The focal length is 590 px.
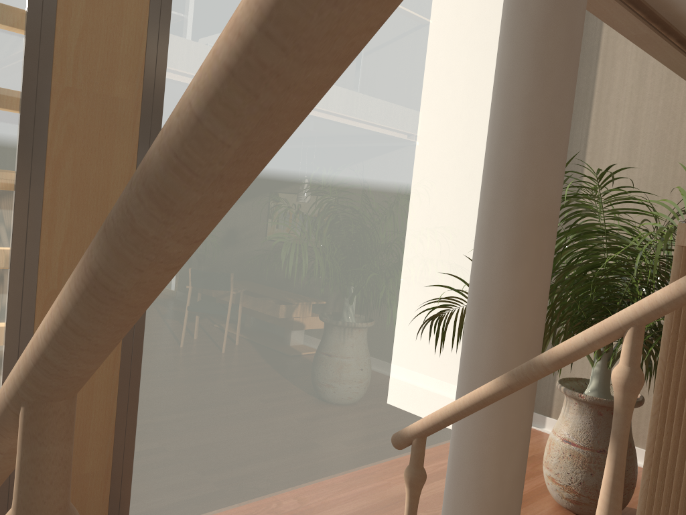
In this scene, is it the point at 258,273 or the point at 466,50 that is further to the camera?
the point at 466,50

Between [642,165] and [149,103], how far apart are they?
3585 mm

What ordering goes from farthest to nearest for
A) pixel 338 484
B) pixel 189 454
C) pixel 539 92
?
pixel 338 484, pixel 189 454, pixel 539 92

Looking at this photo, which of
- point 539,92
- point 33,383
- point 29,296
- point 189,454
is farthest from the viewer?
point 189,454

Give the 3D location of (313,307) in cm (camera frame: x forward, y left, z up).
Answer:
(335, 17, -28)

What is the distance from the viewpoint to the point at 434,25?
375 centimetres

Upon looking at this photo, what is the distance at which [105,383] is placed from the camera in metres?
2.56

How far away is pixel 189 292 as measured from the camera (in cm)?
280

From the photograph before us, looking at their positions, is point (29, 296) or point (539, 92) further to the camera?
point (29, 296)

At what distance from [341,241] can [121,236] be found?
319 cm

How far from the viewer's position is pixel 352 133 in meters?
3.39

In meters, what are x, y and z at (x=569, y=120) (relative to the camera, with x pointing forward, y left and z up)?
(1.46, -0.56, 0.34)

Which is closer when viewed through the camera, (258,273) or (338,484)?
(258,273)

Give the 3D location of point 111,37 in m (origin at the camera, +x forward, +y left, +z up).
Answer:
(2.41, 0.94, 0.89)

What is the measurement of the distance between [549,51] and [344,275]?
7.25ft

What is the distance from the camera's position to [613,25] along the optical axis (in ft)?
7.37

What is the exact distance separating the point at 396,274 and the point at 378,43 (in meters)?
1.40

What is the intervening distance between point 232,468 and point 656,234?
234cm

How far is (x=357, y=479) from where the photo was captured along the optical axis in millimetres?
3624

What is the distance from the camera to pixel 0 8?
2.13m

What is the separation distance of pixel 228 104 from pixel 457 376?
440cm

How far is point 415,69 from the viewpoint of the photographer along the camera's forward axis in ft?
12.1

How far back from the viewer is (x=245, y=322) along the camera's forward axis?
9.99ft
